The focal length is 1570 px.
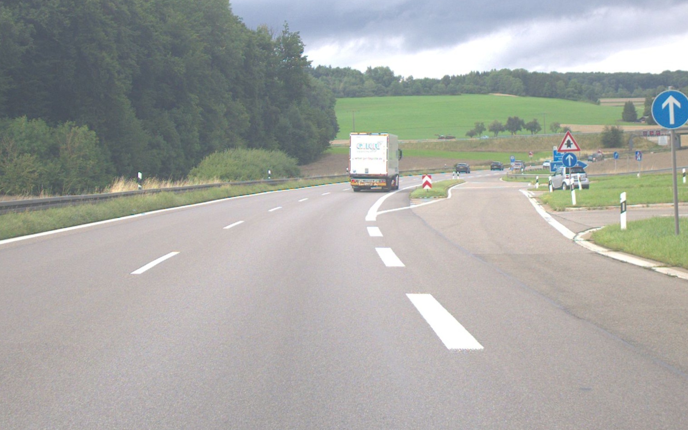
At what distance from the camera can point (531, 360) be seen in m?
12.7

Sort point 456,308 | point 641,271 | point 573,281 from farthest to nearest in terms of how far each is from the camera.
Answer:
point 641,271
point 573,281
point 456,308

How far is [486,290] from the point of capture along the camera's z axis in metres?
19.8

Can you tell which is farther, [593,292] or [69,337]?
[593,292]

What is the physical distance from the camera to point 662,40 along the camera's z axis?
2944 centimetres

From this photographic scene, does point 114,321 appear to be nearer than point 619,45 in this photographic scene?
Yes

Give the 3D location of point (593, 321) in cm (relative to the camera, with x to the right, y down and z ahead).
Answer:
(253, 107, 1602)

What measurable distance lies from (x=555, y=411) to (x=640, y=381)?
1.65m

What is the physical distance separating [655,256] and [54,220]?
1602 cm

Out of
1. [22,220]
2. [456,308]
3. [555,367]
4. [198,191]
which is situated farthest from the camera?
[198,191]

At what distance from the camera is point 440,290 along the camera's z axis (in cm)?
1964

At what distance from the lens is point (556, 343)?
13955mm

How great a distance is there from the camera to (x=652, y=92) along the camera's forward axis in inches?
1191

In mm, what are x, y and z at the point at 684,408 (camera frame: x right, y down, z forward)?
(2181, 1234, 10128)

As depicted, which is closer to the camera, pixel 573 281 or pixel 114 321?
pixel 114 321

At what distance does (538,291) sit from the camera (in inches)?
773

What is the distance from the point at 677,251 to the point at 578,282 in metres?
5.86

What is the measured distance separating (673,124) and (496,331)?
15834 millimetres

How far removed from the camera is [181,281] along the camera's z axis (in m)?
20.8

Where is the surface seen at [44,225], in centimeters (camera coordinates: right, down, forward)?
(-693, 25, 3611)

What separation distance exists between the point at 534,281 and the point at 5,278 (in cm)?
721

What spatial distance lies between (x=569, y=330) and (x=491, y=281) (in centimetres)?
674

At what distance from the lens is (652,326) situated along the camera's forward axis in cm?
1538
